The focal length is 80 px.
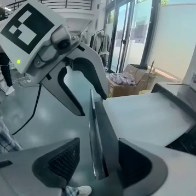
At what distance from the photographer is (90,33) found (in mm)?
4107

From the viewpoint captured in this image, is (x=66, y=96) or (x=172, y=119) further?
(x=172, y=119)

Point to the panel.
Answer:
[99,126]

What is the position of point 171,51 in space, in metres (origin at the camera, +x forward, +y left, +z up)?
(1.008, -1.226, 0.787)

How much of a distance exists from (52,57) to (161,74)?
5.620 ft

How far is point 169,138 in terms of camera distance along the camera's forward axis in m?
0.139

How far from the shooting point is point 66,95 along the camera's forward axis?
0.449 ft

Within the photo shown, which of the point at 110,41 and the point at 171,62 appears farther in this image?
the point at 110,41

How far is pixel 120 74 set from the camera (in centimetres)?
142.7

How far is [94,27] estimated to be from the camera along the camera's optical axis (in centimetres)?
358.9

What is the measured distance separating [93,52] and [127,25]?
2.786 metres

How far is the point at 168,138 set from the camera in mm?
138

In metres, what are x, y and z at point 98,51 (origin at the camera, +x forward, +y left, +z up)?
(2.884, -0.027, 1.743)

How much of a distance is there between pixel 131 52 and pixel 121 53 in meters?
0.424

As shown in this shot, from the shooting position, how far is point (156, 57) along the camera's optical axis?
51.56 inches

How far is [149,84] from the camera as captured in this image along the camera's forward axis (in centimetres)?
109.4

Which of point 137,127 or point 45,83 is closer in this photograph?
point 45,83

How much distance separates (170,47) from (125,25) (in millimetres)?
1658
